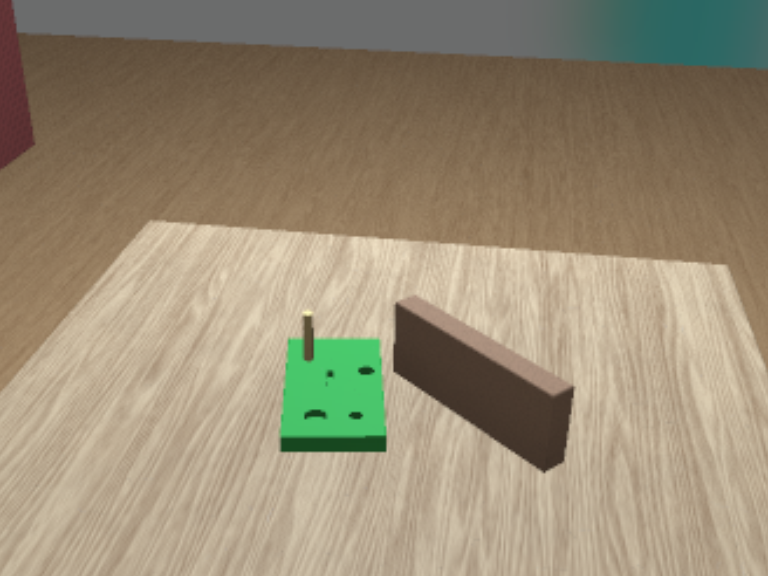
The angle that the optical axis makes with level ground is 28°.
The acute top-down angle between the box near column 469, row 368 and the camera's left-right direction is 51°.
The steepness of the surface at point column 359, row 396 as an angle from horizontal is 0°.
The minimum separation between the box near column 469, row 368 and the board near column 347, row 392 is 1.0 cm.
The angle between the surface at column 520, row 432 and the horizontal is 90°.
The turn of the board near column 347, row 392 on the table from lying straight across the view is 88°.
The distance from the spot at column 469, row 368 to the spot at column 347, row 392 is 9.5 cm.
